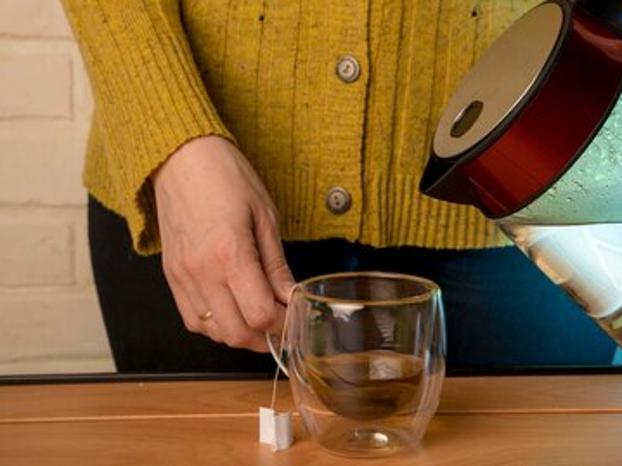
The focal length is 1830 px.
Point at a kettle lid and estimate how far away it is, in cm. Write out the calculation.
Location: (499, 82)
Edges: (439, 156), (560, 6)
Size in pixels = √((560 − 439)² + (156 − 6)²) = 193 px
Actual size ≈ 9.7 cm
Depth = focal length × actual size / size in pixels = 1830 × 9.7 / 193 = 92.0 cm
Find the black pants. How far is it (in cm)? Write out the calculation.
Location: (468, 283)
Edges: (99, 298), (614, 345)
Size in pixels = √((614 − 99)² + (345 − 298)²) = 517 px
Actual size ≈ 35.3 cm
Depth = focal length × actual size / size in pixels = 1830 × 35.3 / 517 = 124.9 cm
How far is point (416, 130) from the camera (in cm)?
120.4
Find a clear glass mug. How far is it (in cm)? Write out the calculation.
Location: (364, 359)
Edges: (361, 272), (369, 454)
Size in pixels = √((369 − 361)² + (454 − 272)²) = 182 px
Actual size ≈ 9.3 cm
Depth = focal length × actual size / size in pixels = 1830 × 9.3 / 182 = 93.5 cm
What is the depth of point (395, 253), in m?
1.226
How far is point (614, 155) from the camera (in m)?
0.890
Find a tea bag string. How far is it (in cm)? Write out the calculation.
Location: (281, 345)
Edges: (272, 409), (291, 286)
Size in pixels = √((291 − 272)² + (409 − 286)²) = 124 px
Actual size ≈ 6.5 cm
Depth = focal length × actual size / size in pixels = 1830 × 6.5 / 124 = 95.9 cm
